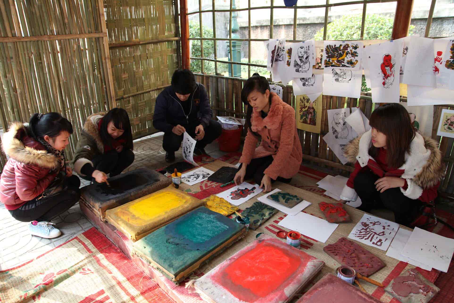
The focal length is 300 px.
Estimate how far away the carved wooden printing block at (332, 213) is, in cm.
211.3
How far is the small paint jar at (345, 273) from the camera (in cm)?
152.8
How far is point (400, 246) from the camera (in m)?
1.808
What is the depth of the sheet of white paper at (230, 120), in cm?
360.4
